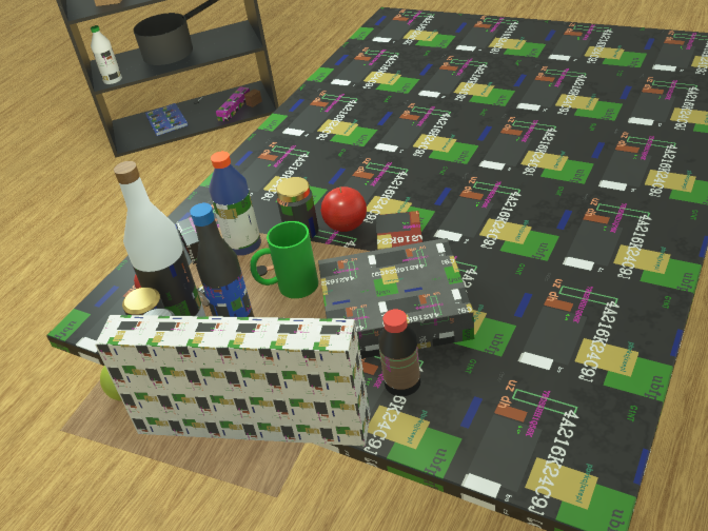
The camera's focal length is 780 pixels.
The depth of the bottle at column 233, row 205 is 127 centimetres.
The box at column 239, row 377 and the bottle at column 233, row 205 sit about 40 centimetres from each other.
The box at column 239, row 377 has a depth from the camera of 95 centimetres.
Measured point to point, the jar at column 297, row 203 and pixel column 272, row 230 are 10 centimetres apart.
